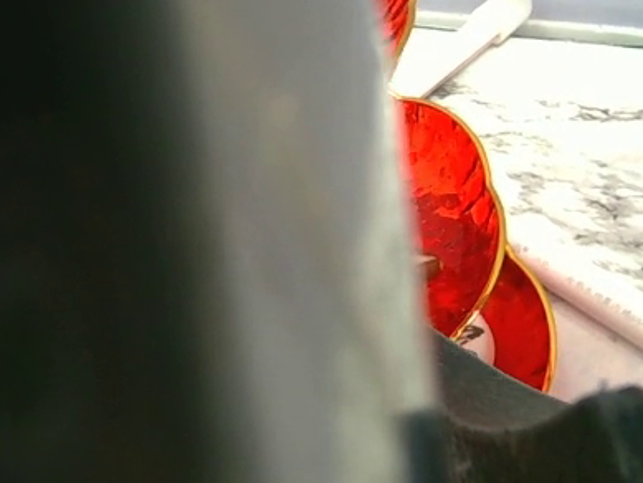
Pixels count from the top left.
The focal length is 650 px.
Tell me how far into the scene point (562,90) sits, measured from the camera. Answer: Roughly 49.3 centimeters.
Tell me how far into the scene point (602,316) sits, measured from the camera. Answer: Roughly 36.3 centimeters.
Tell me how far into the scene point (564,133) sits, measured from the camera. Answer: Roughly 46.6 centimeters.
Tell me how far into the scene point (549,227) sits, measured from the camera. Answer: Roughly 42.0 centimeters.
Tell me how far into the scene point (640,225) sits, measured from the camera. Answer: Roughly 40.5 centimeters.
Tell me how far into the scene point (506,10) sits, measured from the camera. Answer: Roughly 52.7 centimeters.
